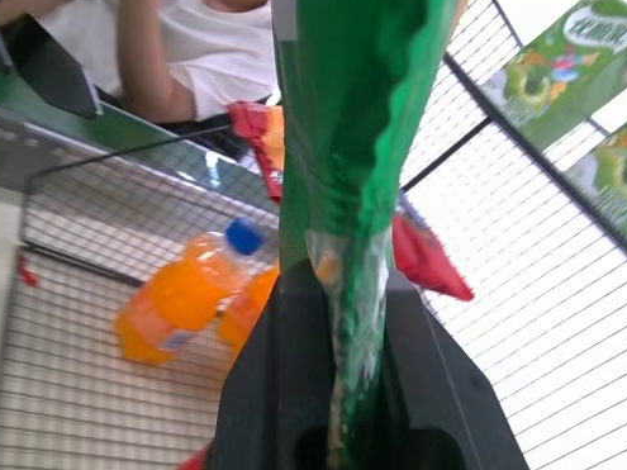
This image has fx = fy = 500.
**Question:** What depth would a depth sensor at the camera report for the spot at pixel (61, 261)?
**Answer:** Roughly 42.0 centimetres

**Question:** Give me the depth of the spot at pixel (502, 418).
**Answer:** Roughly 6.2 centimetres

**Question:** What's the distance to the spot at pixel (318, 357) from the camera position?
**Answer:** Roughly 6.5 centimetres

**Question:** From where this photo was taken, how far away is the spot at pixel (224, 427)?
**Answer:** Roughly 6.0 centimetres

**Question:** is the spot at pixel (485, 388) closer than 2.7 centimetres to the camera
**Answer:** No

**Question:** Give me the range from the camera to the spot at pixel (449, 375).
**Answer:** Roughly 6.4 centimetres

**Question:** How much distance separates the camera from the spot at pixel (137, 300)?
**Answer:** Roughly 38.4 centimetres

